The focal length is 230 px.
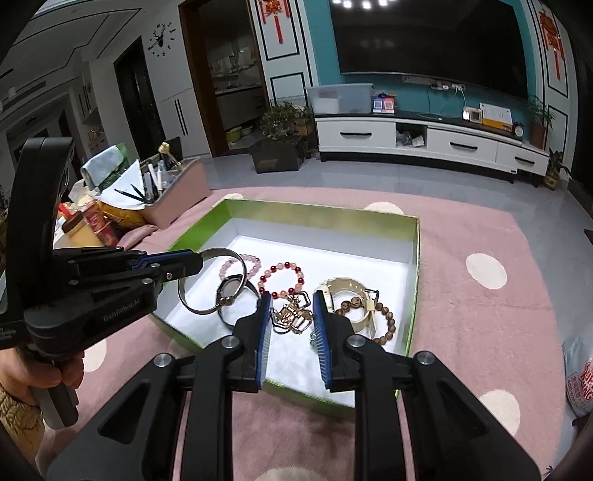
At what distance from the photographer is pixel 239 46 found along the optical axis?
9.340 feet

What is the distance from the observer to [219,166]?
2.213 m

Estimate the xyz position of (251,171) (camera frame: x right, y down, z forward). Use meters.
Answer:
(-0.392, -0.600, 1.909)

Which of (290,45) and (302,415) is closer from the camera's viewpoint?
(302,415)

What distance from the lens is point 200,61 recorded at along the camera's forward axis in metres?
1.886

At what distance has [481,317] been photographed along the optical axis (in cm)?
18.8

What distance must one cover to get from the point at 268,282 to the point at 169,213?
32.3 cm

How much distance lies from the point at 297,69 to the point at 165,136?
2124 mm

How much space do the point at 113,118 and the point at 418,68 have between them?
401.9cm

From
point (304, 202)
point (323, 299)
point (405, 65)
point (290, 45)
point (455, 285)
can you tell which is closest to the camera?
point (323, 299)

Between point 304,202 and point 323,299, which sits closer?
point 323,299

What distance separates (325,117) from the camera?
5.024 feet

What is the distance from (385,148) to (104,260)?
1.760 m

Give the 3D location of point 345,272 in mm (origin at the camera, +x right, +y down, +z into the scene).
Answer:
(61, 40, 284)

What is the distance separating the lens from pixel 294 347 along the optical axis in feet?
0.704

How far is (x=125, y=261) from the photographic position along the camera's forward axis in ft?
0.476

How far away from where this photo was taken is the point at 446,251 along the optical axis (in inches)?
10.94

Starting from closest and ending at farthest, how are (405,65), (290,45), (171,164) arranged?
(171,164)
(405,65)
(290,45)

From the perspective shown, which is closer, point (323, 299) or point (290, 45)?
point (323, 299)

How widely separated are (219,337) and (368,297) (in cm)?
16.7

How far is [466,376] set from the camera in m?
0.146

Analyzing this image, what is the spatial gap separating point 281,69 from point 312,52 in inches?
12.75

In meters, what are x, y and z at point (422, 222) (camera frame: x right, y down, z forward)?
(0.206, -0.029, 0.336)
